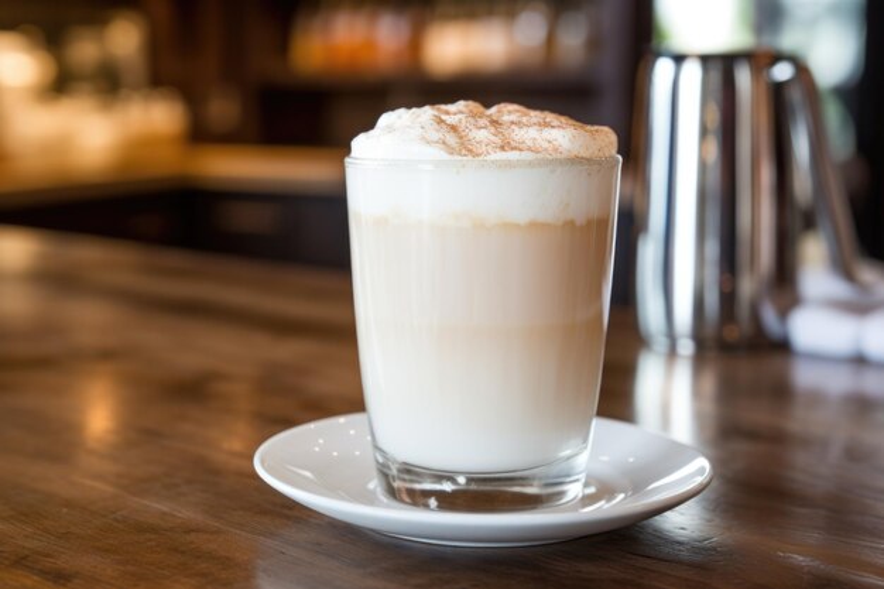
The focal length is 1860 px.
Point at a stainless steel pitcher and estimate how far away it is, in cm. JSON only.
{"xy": [729, 198], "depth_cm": 89.2}
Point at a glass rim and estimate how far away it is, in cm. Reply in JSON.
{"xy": [482, 163], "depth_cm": 55.3}
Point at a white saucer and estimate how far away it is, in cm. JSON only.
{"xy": [602, 507], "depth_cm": 56.5}
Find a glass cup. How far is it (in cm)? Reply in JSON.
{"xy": [480, 322], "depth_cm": 56.6}
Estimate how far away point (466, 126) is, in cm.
56.4
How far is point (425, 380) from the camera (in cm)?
57.7
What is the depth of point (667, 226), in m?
0.90
